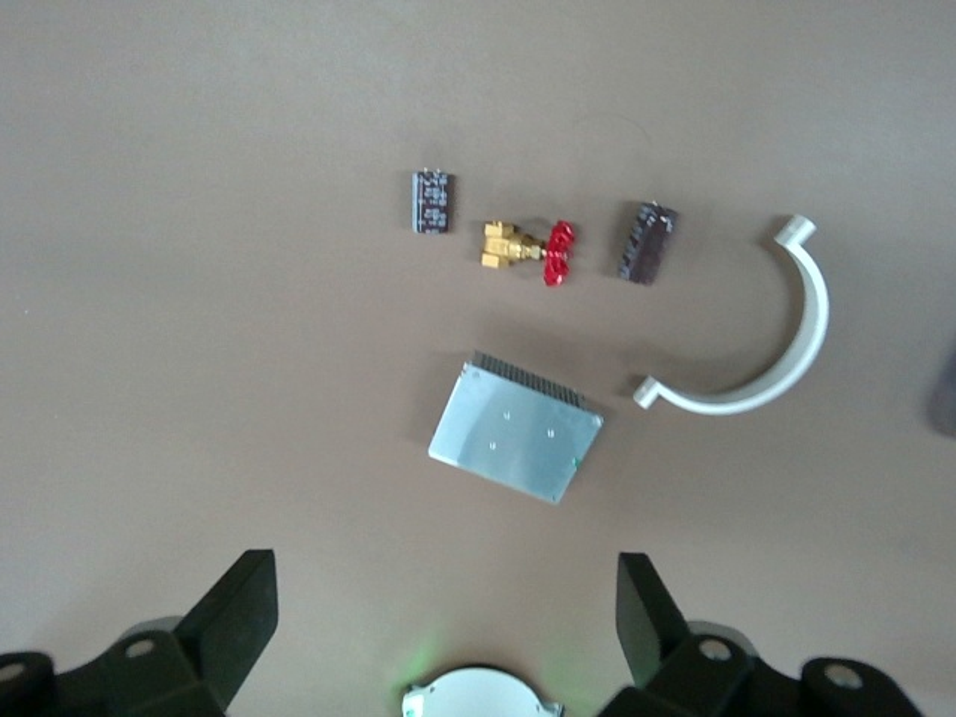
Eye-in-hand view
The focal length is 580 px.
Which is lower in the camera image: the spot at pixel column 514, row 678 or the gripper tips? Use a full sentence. In the camera image, the spot at pixel column 514, row 678 appears lower than the gripper tips.
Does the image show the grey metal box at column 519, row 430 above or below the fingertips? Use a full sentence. In the image, the grey metal box at column 519, row 430 is above the fingertips.
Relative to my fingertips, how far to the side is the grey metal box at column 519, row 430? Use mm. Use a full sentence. Laterally, the grey metal box at column 519, row 430 lies away from the gripper tips by 42 mm right.
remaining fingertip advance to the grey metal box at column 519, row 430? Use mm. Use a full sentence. Counting only the direction the gripper points, the grey metal box at column 519, row 430 is ahead of the jaw tips by 346 mm.
